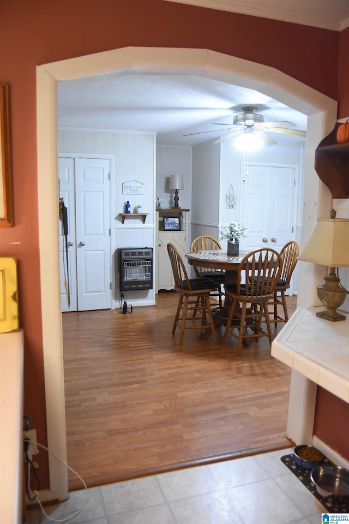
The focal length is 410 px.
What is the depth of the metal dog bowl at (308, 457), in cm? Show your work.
Endpoints: (293, 456), (323, 456)
Actual size: about 17.0 cm
Size in the image = 323 - 293 = 30 px
Distance from the camera = focal length * actual size / size in the image = 410 * 17.0 / 30 = 232.3 cm
